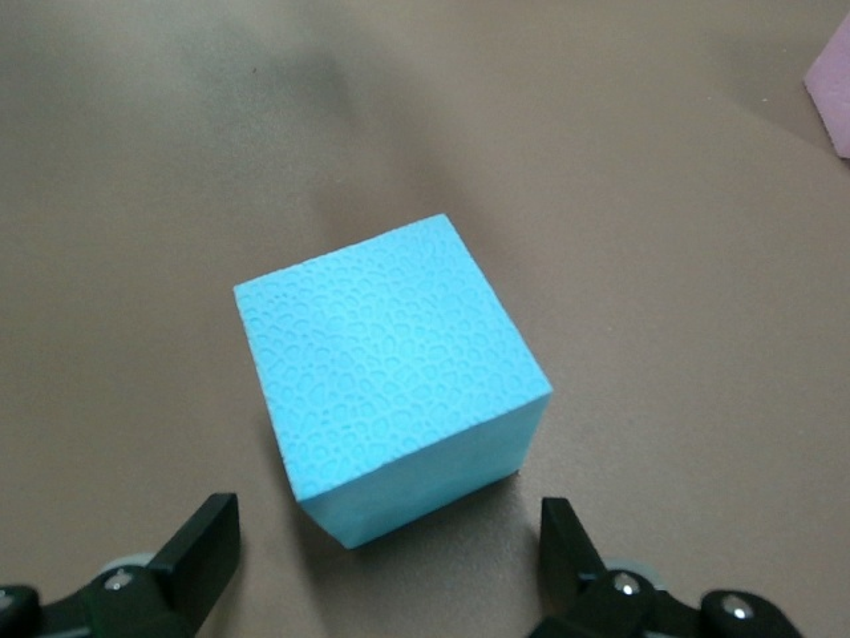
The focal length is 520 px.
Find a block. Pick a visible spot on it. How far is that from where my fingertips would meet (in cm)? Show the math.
Where the fingertips would meet: at (394, 508), depth ≈ 16.4 cm
Block: at (405, 388), depth ≈ 11.4 cm
Ahead = object depth − fingertip depth = 11.4 − 16.4 = -5.0 cm
Right of the fingertips ≈ 0.6 cm
Down from the fingertips ≈ -4.5 cm
Total distance = √(ahead² + right² + down²) = √((-5.0)² + 0.6² + (-4.5)²) = 6.8 cm
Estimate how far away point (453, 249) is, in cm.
13.4
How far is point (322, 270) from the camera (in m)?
0.130
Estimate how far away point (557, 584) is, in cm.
12.8
